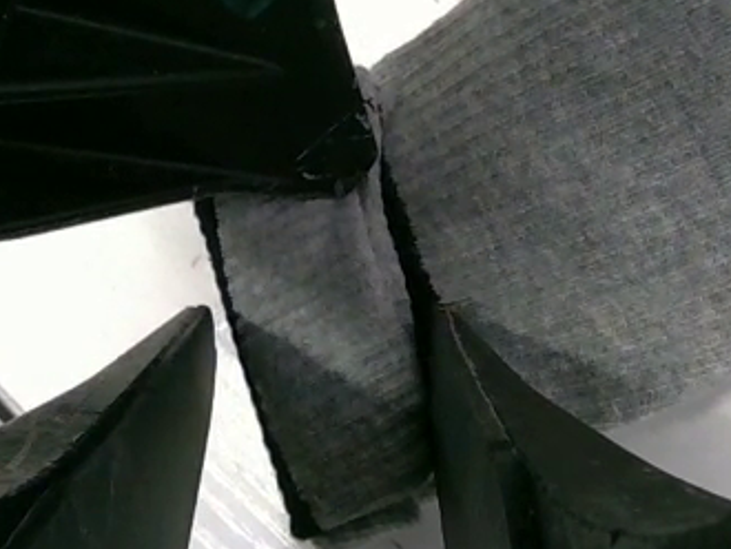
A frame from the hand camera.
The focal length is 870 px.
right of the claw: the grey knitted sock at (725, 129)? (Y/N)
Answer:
Y.
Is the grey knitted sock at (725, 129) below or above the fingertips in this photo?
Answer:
Above.
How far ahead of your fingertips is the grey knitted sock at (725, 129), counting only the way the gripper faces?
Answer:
16 millimeters.
